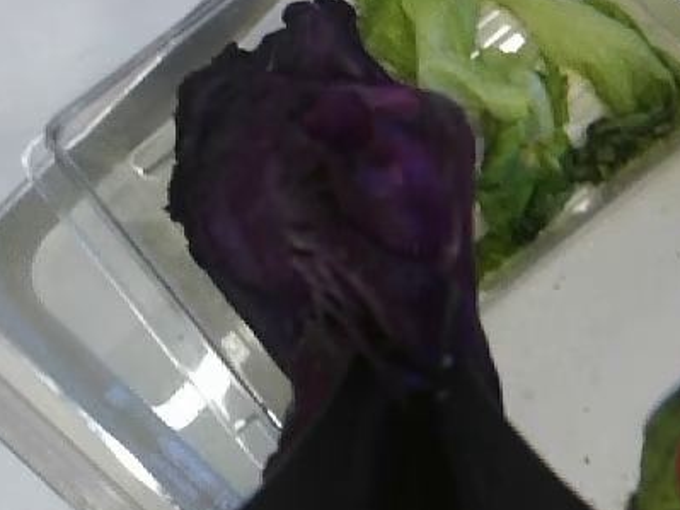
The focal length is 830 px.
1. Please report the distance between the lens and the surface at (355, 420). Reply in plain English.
The z-distance from the camera to the surface at (355, 420) is 97 mm.
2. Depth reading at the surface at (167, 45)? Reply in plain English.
From the look of it, the surface at (167, 45) is 309 mm from the camera.
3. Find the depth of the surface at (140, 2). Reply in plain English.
In camera coordinates, the surface at (140, 2) has a depth of 316 mm.
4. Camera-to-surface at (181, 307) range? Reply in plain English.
The distance from the camera to the surface at (181, 307) comes out to 312 mm.
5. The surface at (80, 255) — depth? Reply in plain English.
Looking through the camera, the surface at (80, 255) is about 318 mm away.
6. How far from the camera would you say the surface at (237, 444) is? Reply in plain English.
From the viewpoint of this photo, the surface at (237, 444) is 310 mm away.
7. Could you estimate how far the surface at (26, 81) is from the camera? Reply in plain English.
The distance between the lens and the surface at (26, 81) is 321 mm.
